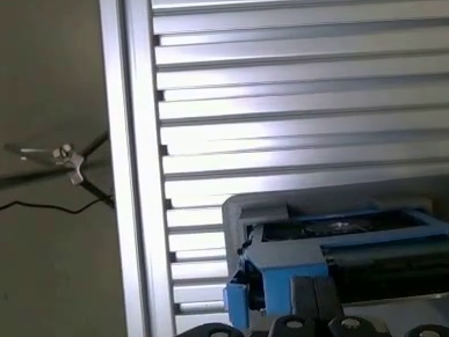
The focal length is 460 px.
measured depth of the spot at pixel (x=67, y=72) (feet)	4
measured depth of the spot at pixel (x=101, y=204) (feet)	4
measured depth of the spot at pixel (x=73, y=70) (feet)	4
measured depth of the spot at pixel (x=88, y=92) (feet)	4
measured depth of the spot at pixel (x=197, y=234) (feet)	1
measured depth of the spot at pixel (x=9, y=285) (feet)	4
